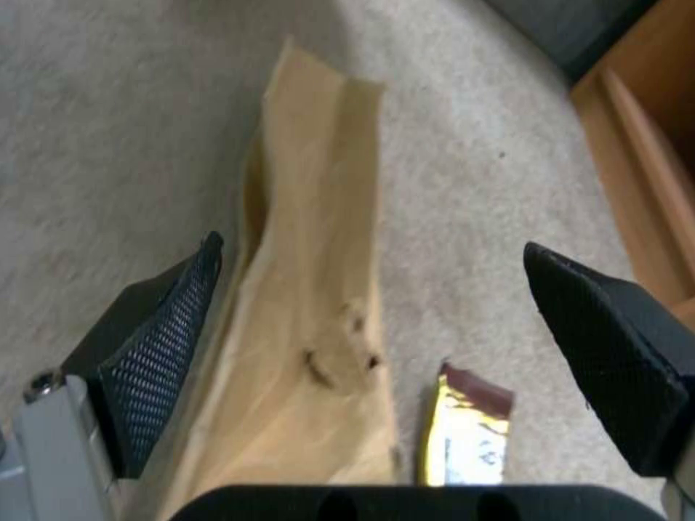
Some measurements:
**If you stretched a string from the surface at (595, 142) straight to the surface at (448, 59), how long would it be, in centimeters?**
32.1cm

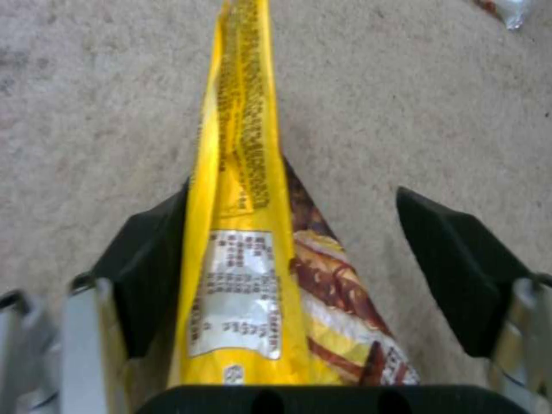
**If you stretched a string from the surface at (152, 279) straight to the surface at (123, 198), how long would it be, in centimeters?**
5.3cm

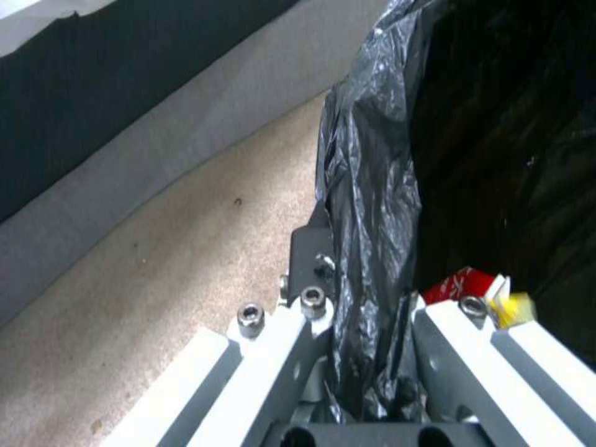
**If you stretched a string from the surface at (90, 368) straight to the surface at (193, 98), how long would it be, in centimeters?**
38.7cm

